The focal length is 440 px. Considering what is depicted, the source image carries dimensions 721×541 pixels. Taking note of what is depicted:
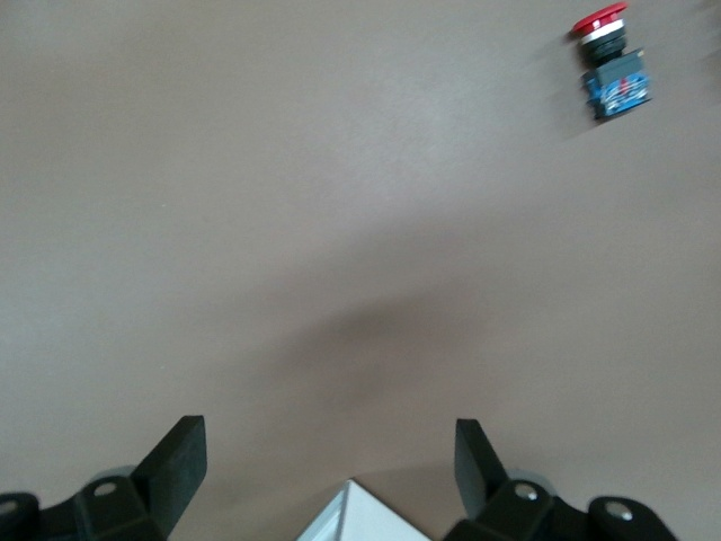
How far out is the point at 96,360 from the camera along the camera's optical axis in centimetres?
45.2

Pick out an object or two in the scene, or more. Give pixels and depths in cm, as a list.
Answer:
- red-capped button (608, 56): 33.8 cm

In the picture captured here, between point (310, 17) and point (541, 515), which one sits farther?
point (310, 17)

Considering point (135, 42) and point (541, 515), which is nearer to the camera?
point (541, 515)

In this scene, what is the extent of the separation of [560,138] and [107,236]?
0.431 m

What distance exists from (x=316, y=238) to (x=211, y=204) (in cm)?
10.4

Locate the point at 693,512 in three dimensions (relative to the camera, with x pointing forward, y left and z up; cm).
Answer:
(43.1, -32.8, -23.9)

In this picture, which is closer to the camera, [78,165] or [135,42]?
[135,42]

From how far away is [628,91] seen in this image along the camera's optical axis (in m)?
0.337

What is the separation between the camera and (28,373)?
1.516 ft

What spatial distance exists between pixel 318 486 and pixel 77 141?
1.372 ft

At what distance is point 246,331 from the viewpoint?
43.2 centimetres

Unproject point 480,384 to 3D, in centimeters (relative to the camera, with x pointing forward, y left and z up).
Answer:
(42.3, -11.4, -10.9)

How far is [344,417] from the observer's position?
441 millimetres

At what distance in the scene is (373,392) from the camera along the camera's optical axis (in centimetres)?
43.3

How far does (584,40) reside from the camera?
34.2 centimetres

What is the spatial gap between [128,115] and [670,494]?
638 mm

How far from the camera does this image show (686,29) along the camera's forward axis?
35.0 centimetres
